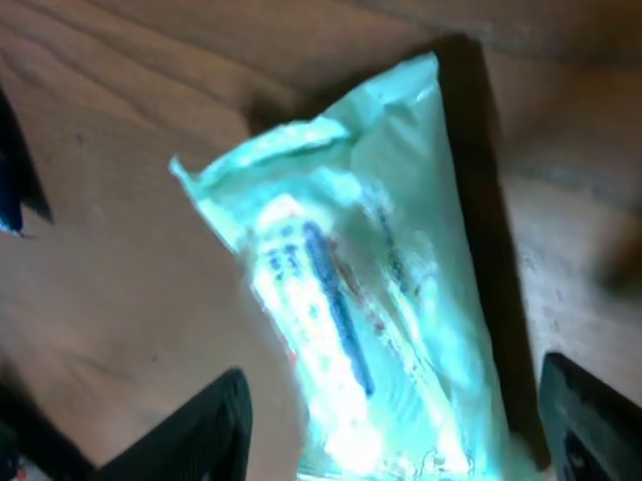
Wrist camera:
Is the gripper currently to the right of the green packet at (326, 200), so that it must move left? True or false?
true
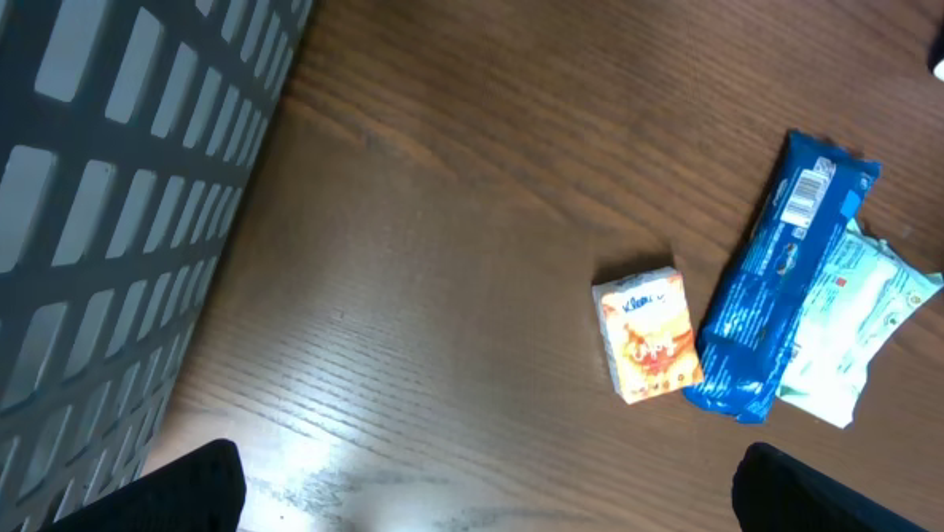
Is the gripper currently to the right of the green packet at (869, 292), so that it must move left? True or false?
false
